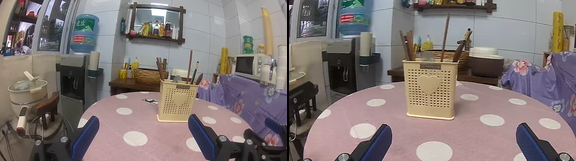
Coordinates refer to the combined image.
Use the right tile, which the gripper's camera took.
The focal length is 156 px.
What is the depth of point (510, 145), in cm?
30.0
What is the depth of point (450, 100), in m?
0.399
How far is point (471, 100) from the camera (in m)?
0.571
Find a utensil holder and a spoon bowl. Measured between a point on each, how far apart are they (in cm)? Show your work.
Utensil holder: at (430, 89), depth ≈ 39.3 cm
Spoon bowl: at (427, 56), depth ≈ 39.8 cm
Gap in the image plane ≈ 8.5 cm
Depth gap = 39.8 - 39.3 = 0.5 cm
Straight-line distance = √(gap in the image plane² + depth gap²) = √(8.5² + 0.5²) = 8.5 cm
